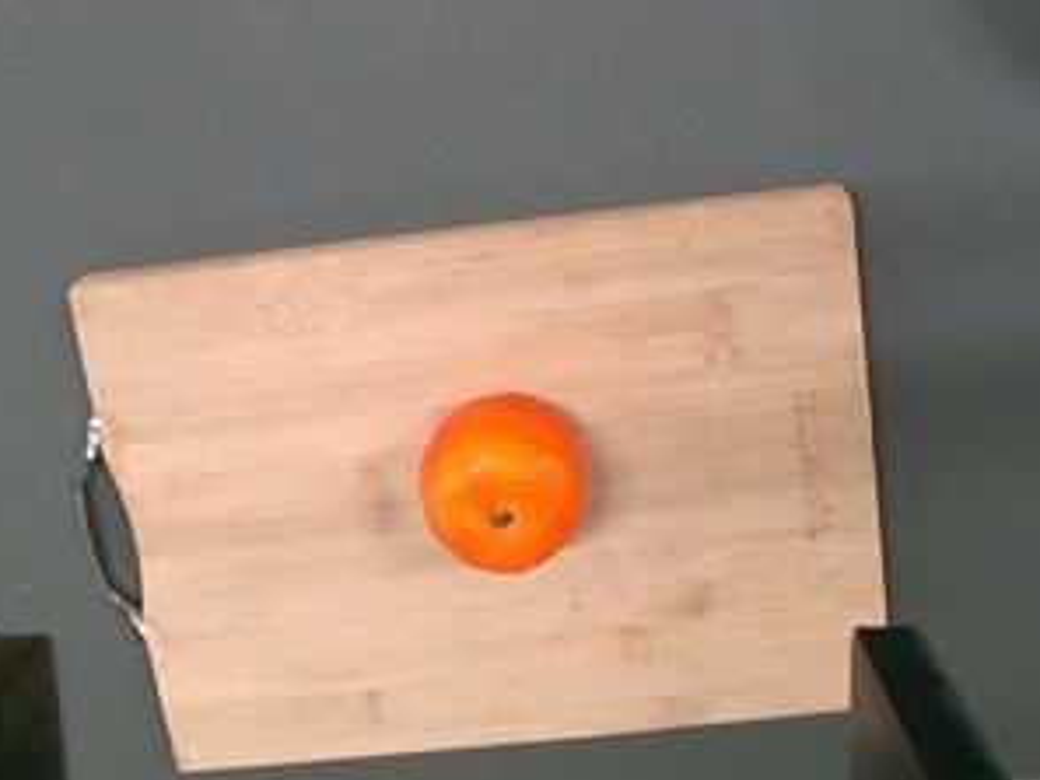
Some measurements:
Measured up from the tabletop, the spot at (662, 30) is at 0.0 centimeters.
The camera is 55.8 centimeters above the tabletop.
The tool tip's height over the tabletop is 41.2 centimeters.
